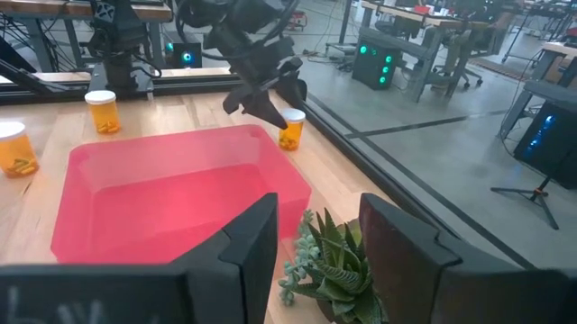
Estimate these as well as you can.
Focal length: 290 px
Operator: I want to know the distance between the gripper fingertips and the far-edge bottle. Roughly is fine.
Robot: 42 centimetres
